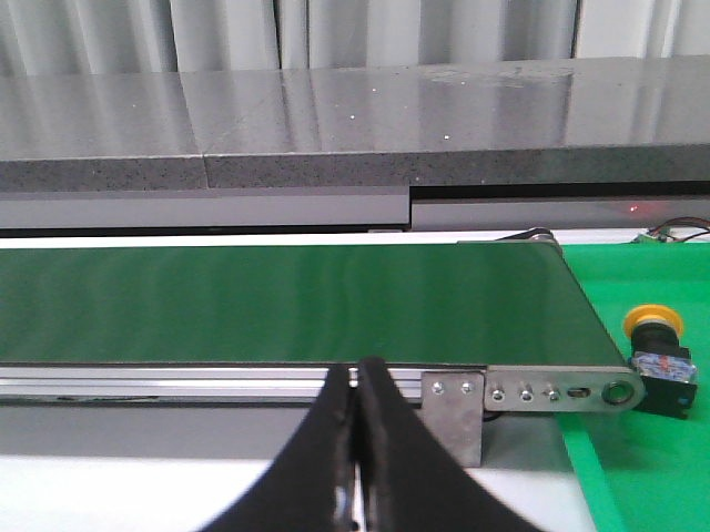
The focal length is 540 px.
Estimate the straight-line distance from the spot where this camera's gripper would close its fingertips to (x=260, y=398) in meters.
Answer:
0.210

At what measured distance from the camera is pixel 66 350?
1.065 feet

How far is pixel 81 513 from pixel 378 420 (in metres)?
0.295

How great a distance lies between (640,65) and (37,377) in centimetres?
106.4

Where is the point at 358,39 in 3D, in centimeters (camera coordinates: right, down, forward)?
(-0.1, -44.3, 112.3)

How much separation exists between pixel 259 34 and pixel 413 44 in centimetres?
32.9

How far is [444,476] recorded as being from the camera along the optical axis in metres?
0.072

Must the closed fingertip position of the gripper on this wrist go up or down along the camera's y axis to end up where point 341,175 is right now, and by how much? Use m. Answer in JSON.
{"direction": "up", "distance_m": 0.117}

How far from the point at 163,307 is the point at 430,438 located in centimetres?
31.2

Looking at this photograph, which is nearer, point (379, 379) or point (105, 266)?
point (379, 379)

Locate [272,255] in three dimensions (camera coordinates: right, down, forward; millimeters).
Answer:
(-67, 1, 420)

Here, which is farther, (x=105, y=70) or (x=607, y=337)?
(x=105, y=70)

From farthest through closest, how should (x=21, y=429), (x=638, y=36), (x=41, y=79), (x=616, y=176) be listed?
(x=41, y=79), (x=638, y=36), (x=616, y=176), (x=21, y=429)

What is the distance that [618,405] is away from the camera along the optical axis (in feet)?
0.941

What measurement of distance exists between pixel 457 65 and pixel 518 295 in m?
0.863

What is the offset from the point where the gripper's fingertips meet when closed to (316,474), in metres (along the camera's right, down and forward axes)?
(-0.006, -0.002, -0.044)

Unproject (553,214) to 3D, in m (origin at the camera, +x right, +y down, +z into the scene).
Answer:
(0.214, -0.044, 0.603)

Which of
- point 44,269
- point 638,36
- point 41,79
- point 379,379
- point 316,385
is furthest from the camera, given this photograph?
point 41,79

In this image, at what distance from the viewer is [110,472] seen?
1.090ft

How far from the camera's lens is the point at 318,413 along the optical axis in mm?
90

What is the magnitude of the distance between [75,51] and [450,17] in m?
0.844

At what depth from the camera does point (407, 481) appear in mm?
71

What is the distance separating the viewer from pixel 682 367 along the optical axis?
0.339 meters

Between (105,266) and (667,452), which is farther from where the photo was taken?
(105,266)

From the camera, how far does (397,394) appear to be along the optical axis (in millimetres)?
98

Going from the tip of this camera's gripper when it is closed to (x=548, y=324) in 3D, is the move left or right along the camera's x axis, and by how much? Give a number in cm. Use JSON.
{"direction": "right", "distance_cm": 11.1}

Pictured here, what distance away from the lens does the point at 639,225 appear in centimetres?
59.9
